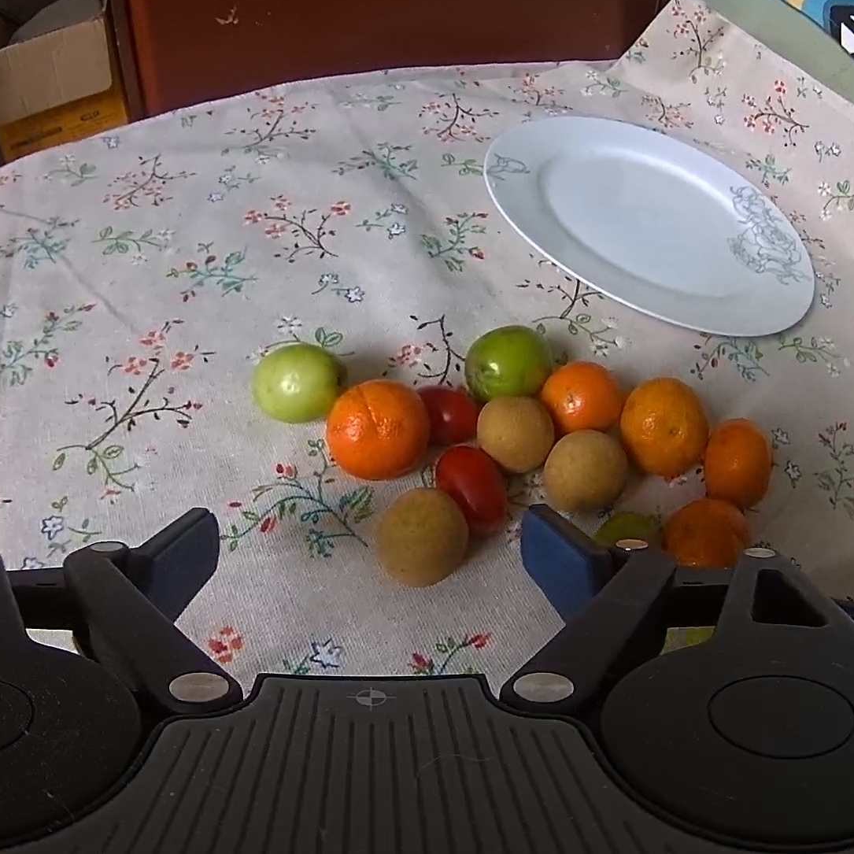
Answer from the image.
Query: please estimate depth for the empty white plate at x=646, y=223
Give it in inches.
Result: Around 11.7 inches.
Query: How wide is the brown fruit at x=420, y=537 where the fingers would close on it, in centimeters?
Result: The brown fruit at x=420, y=537: about 2.8 centimeters.
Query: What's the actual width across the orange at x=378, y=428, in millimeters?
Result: Around 33 millimeters across.
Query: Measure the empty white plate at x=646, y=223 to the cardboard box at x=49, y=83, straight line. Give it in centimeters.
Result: Close to 47.8 centimeters.
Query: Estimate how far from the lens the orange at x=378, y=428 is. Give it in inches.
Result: Somewhere near 7.1 inches.
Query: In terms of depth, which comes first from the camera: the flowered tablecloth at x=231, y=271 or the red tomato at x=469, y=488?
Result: the red tomato
